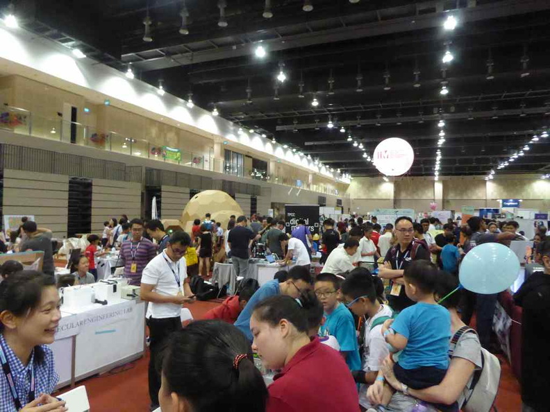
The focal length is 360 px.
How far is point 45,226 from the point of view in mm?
11766

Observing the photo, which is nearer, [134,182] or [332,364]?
[332,364]

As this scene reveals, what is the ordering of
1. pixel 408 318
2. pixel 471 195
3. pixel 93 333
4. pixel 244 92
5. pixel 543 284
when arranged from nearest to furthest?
pixel 408 318, pixel 543 284, pixel 93 333, pixel 244 92, pixel 471 195

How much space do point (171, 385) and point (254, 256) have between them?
27.2ft

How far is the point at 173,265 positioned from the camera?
11.0 feet

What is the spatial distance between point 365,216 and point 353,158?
461 cm

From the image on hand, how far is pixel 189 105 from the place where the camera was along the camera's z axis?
15688mm

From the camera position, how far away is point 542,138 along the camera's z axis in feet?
64.4

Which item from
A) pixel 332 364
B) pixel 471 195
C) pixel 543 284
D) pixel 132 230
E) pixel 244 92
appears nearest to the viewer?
pixel 332 364

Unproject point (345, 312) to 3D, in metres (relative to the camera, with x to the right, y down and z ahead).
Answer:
(0.46, 0.70, 2.39)

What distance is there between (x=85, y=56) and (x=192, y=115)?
20.5ft

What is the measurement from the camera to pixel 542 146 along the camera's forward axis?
72.7 ft

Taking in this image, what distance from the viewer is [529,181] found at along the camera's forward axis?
1394 inches

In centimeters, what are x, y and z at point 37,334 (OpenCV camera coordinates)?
(-95, 52, 147)

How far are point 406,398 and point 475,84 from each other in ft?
41.5

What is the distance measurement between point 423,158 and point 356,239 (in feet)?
74.7

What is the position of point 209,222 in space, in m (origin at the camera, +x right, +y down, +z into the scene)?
(-1.92, 0.50, 10.68)

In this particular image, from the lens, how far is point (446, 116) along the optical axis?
1527cm

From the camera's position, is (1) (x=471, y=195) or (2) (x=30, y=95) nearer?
(2) (x=30, y=95)

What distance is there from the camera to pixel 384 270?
3299 millimetres

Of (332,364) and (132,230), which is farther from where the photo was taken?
(132,230)

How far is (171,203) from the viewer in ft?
55.6

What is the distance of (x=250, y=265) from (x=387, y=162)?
144 inches
